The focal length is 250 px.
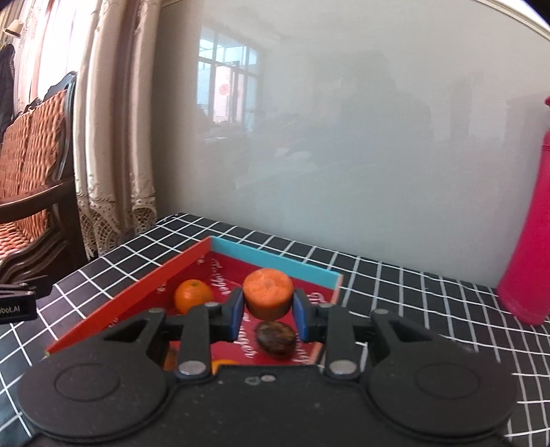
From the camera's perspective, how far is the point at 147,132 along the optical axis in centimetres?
48.0

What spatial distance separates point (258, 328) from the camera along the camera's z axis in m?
0.221

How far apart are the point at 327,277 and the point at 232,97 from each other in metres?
0.382

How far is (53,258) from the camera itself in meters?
0.514

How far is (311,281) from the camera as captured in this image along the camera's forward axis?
275 mm

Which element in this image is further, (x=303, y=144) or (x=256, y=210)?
(x=256, y=210)

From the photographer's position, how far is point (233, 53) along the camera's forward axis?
40.8 centimetres

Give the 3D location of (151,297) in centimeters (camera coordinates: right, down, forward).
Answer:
(-11.7, 6.3, 23.2)

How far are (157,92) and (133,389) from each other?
63.8cm

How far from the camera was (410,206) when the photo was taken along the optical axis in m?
0.386

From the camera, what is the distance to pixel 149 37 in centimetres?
37.9

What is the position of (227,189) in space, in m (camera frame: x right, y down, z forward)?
(-0.085, -0.091, 0.522)

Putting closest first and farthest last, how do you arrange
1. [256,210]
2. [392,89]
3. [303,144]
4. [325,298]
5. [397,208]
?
[325,298]
[392,89]
[397,208]
[303,144]
[256,210]

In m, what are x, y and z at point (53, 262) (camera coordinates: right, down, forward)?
(-0.589, 0.078, 0.514)

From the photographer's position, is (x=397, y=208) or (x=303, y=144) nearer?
(x=397, y=208)

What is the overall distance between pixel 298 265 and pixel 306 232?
212 mm

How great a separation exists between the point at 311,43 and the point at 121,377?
48.7cm

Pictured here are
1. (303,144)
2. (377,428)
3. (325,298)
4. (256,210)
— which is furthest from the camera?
(256,210)

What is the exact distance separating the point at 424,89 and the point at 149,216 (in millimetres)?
611

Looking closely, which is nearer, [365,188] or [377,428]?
[377,428]

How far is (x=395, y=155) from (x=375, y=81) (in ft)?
0.424

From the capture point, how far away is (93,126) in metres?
0.410

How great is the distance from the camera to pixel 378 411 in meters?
0.041
